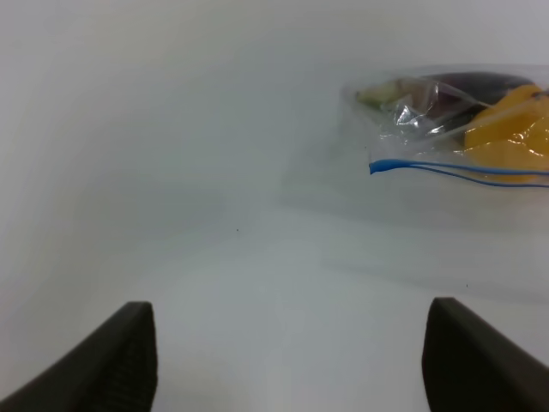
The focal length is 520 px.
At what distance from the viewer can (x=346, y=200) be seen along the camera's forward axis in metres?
0.430

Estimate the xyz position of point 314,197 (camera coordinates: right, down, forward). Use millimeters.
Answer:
(34, -4, 429)

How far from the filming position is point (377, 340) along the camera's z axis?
0.357 metres

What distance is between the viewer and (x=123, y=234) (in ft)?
1.272

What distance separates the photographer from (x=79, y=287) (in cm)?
35.8

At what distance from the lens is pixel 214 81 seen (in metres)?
0.503

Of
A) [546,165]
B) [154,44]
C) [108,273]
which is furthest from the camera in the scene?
[154,44]

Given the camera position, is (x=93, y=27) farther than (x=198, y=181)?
Yes

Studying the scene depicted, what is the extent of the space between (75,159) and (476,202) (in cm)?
33.4

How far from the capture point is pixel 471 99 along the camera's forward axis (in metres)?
0.455

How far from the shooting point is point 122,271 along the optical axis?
0.369 m

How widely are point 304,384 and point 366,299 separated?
3.10 inches

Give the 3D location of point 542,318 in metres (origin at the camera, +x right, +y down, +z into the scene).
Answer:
(0.195, 0.083, 0.382)

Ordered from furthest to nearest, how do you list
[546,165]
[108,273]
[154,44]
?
[154,44]
[546,165]
[108,273]

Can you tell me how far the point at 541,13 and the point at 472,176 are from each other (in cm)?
31.9

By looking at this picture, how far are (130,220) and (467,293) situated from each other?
0.845ft

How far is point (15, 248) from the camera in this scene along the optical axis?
1.219 ft

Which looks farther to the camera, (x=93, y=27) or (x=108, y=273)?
(x=93, y=27)

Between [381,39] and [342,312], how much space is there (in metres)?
0.331

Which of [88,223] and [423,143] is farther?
[423,143]

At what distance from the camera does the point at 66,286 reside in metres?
0.358

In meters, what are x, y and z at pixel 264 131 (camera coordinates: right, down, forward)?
(-0.008, -0.064, 0.469)

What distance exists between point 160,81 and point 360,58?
0.207 m
